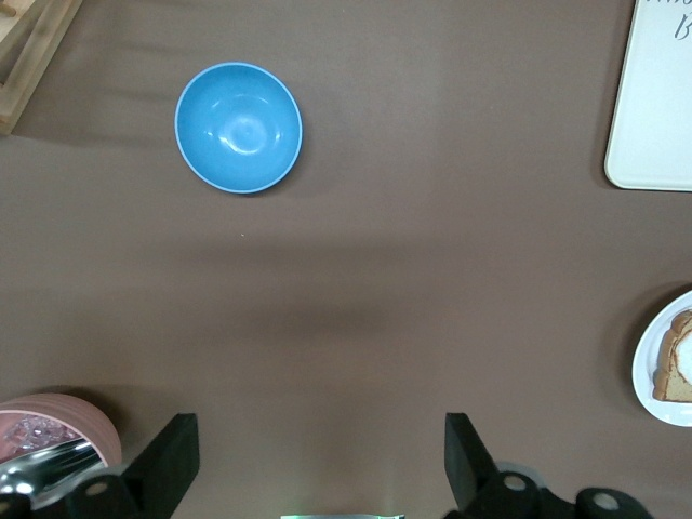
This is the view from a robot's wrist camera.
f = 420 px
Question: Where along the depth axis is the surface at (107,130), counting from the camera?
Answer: Looks like 483 millimetres.

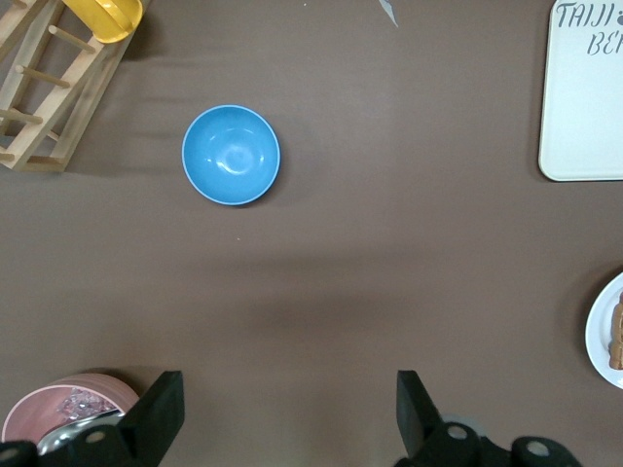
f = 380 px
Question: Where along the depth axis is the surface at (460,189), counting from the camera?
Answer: Looks like 570 millimetres.

